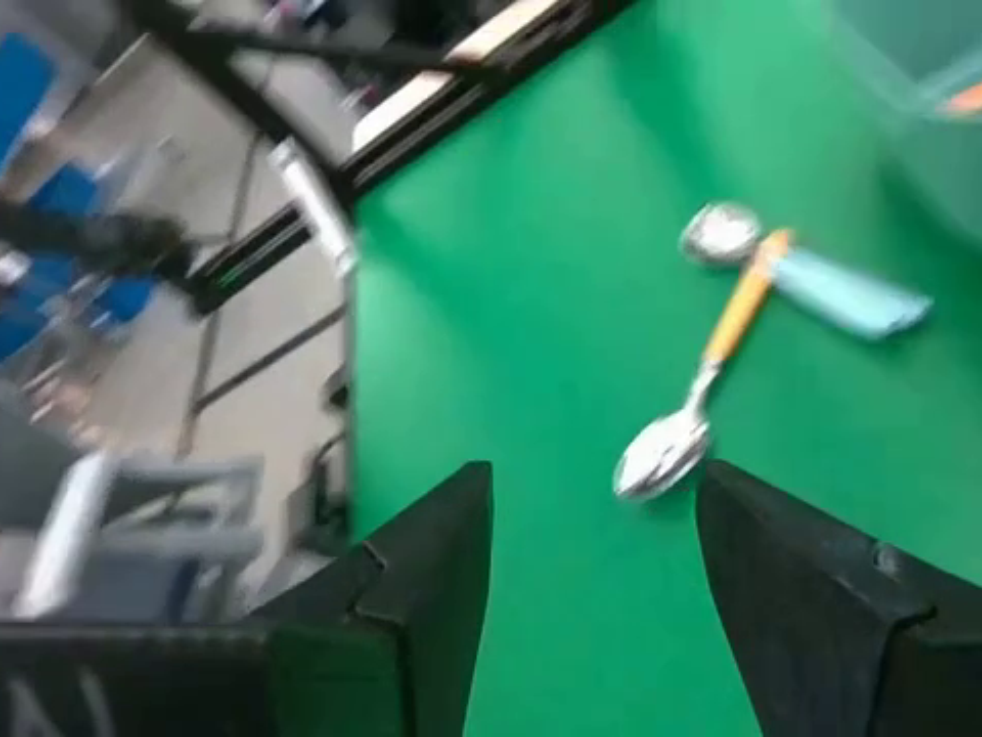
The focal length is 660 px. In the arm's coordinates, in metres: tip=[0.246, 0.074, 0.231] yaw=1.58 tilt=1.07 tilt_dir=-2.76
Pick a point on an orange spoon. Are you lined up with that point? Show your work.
Orange spoon: at (739, 316)
Where the gripper would land if lowered vertically: (875, 690)
Error right in the picture ≈ -0.020 m
Error up in the picture ≈ 0.204 m
Picture right, in the arm's axes = (cos(yaw), sin(yaw)) = (cos(1.58), sin(1.58)) = (-0.009, 1.000)
Picture up, in the arm's axes = (-sin(yaw), cos(yaw)) = (-1.000, -0.009)
Move = error right · picture right + error up · picture up = -0.020 · (-0.009, 1.000) + 0.204 · (-1.000, -0.009) = (-0.204, -0.022) m
Goal = tip + move = (0.246, 0.074) + (-0.204, -0.022) = (0.042, 0.052) m
Distance to move = √((-0.204)² + (-0.022)²) = 0.205 m
Lined up (within 0.02 m)? 0.205 ≥ 0.02, so no
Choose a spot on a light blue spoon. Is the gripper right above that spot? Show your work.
Light blue spoon: at (817, 277)
Where the gripper would land if lowered vertically: (875, 690)
Error right in the picture ≈ 0.026 m (measured parallel to the ground, though from here the point appears left of the landing spot)
Error up in the picture ≈ 0.211 m
Picture right, in the arm's axes = (cos(yaw), sin(yaw)) = (cos(1.58), sin(1.58)) = (-0.009, 1.000)
Picture up, in the arm's axes = (-sin(yaw), cos(yaw)) = (-1.000, -0.009)
Move = error right · picture right + error up · picture up = 0.026 · (-0.009, 1.000) + 0.211 · (-1.000, -0.009) = (-0.211, 0.024) m
Goal = tip + move = (0.246, 0.074) + (-0.211, 0.024) = (0.035, 0.098) m
Distance to move = √((-0.211)² + 0.024²) = 0.212 m
Lined up (within 0.02 m)? 0.212 ≥ 0.02, so no
